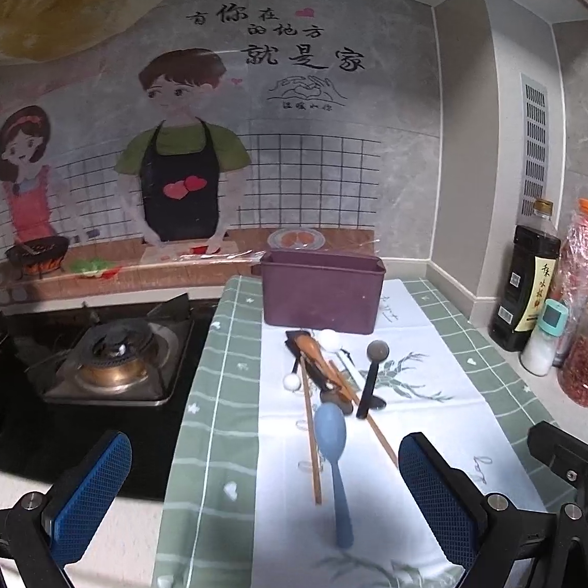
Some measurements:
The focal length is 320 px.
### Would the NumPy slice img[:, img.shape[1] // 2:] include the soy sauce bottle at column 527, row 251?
yes

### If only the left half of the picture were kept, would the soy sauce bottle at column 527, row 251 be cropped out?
yes

